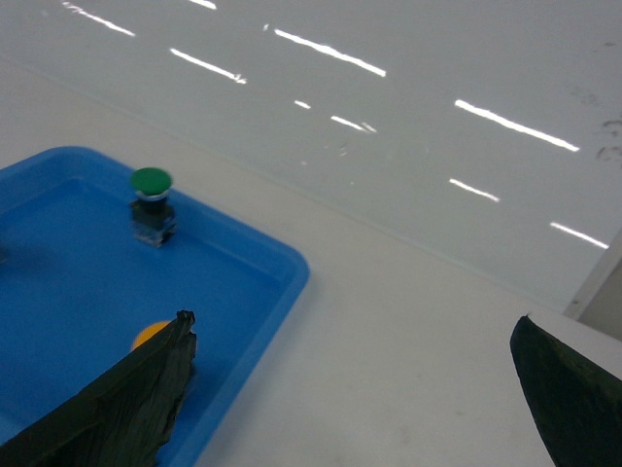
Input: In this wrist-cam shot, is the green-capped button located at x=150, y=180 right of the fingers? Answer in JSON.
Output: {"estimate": false}
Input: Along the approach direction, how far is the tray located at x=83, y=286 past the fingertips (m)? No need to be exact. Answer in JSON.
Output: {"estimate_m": 0.20}
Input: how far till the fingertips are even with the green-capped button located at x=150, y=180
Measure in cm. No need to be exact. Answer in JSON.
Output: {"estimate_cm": 26}
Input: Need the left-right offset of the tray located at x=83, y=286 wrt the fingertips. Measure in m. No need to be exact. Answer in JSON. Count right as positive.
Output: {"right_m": -0.23}
